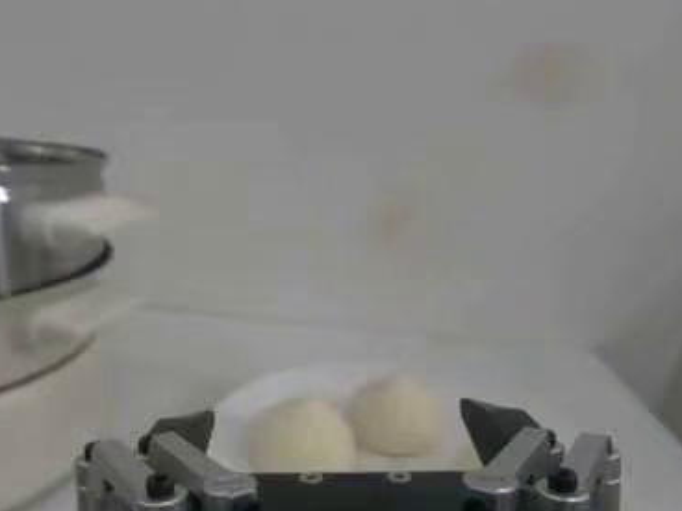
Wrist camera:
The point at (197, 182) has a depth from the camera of 708 millimeters.
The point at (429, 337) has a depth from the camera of 729 millimeters.
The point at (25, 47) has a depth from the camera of 710 millimeters.
